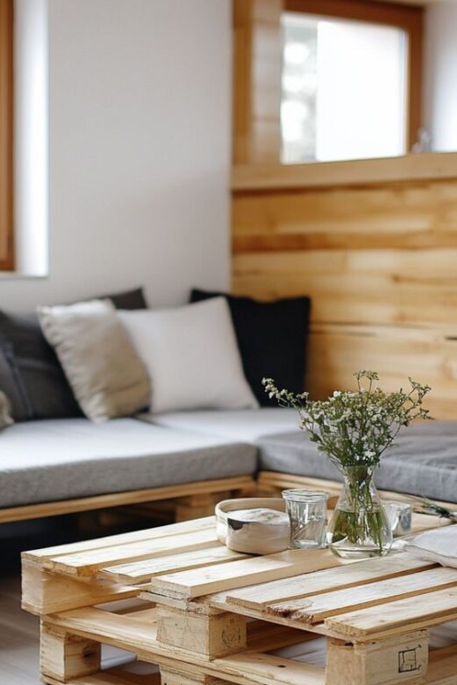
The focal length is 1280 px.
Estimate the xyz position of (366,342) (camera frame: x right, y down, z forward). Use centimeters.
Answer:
(52, 0, 486)

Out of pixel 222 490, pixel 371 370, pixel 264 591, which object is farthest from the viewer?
pixel 371 370

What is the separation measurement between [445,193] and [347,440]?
1.95 metres

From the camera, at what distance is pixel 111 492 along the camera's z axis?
383 centimetres

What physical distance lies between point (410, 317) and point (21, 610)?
186 centimetres

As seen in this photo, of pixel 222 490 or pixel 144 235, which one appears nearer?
pixel 222 490

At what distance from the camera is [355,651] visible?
239cm

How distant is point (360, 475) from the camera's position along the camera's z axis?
285 centimetres

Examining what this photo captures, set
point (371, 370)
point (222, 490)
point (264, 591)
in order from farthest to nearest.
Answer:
point (371, 370), point (222, 490), point (264, 591)

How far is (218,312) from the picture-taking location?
492 cm

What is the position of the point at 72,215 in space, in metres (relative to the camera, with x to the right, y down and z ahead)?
(-0.60, -0.49, 4.93)

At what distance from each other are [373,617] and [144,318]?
245 cm

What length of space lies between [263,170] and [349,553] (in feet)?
8.53

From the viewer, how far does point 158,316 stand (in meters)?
4.77

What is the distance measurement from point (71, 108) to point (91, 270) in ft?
2.04

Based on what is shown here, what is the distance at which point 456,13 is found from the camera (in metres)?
6.41

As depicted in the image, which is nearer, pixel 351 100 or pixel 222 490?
pixel 222 490

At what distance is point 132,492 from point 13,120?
1.78 metres

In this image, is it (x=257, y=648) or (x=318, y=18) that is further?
(x=318, y=18)

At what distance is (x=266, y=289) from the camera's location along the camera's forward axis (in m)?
5.27

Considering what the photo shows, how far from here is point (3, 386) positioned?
14.6ft

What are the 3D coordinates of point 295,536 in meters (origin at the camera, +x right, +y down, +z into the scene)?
(0.15, 0.45, 2.98)

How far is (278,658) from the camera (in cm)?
268
